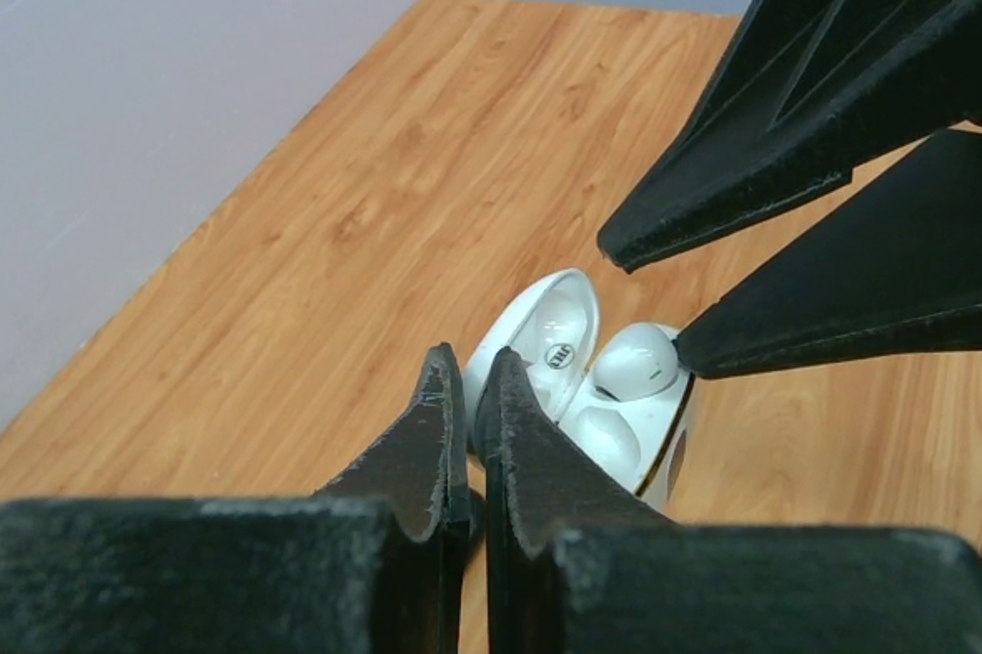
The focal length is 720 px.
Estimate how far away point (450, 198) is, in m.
0.619
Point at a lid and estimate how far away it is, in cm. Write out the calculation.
Position in the image: (550, 320)
Opposite edges: (491, 329), (580, 382)
Size in the image = √((580 - 491)² + (382 - 329)²) = 104 px
Actual size ≈ 2.2 cm
Depth = focal length × actual size / size in the image = 720 × 2.2 / 104 = 15.2 cm
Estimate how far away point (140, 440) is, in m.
0.525
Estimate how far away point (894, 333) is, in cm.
12.2
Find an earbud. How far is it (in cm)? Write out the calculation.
Position in the image: (638, 361)
Opposite edges: (608, 395), (667, 336)
Size in the image = √((667 - 608)² + (395 - 336)²) = 83 px
Actual size ≈ 1.7 cm
Depth = focal length × actual size / size in the image = 720 × 1.7 / 83 = 14.7 cm
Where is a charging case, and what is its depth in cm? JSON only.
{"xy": [628, 433], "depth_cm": 14.0}
